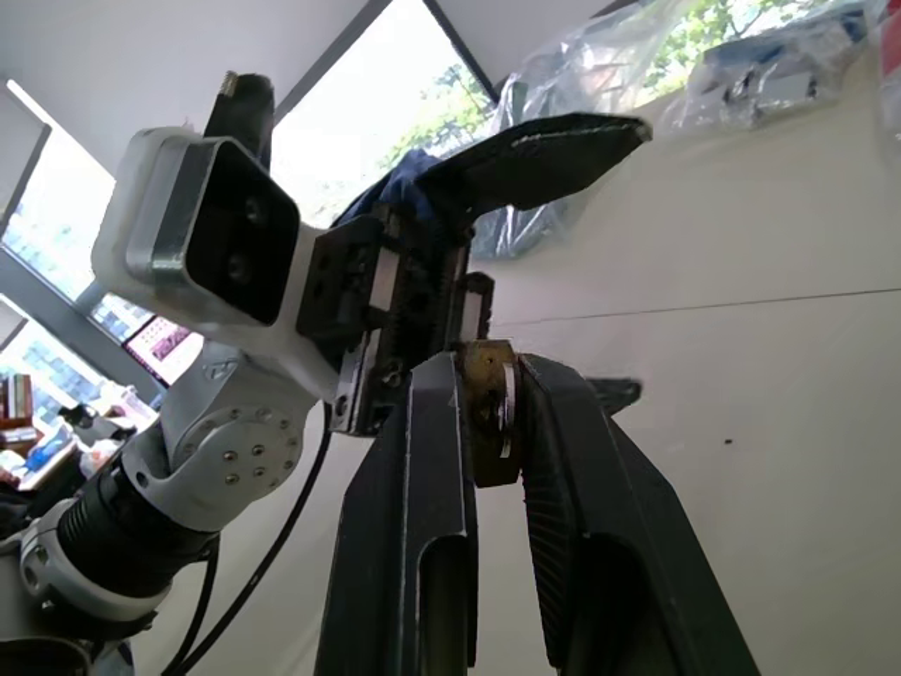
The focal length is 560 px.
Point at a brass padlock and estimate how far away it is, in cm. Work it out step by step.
Location: (492, 406)
Endpoints: (484, 340), (503, 483)
Size in the image = √((503 - 484)² + (483 - 340)²) = 144 px
Real size ≈ 2.5 cm
Distance = focal length · real size / size in the image = 560 · 2.5 / 144 = 9.7 cm
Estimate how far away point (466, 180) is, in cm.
17.3
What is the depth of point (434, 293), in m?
0.174
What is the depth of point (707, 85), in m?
0.442
